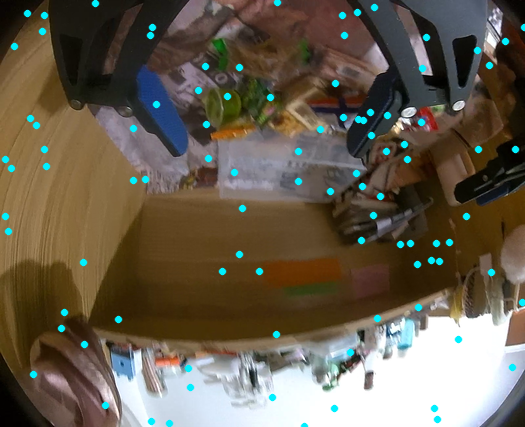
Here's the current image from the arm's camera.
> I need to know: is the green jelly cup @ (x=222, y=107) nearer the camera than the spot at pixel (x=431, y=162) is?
Yep
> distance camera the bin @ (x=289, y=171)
The depth is 487 mm.
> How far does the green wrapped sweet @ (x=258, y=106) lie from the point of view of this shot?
Depth: 236 mm.
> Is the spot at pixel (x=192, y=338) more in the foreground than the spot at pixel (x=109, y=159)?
Yep
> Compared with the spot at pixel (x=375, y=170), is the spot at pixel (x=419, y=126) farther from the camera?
Nope
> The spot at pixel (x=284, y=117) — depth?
It's 265 mm away.
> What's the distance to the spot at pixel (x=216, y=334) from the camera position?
Around 253 mm.
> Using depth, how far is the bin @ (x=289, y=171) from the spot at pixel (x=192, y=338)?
Around 407 mm, point to point.
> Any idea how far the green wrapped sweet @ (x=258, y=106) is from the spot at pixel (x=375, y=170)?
Approximately 332 mm.
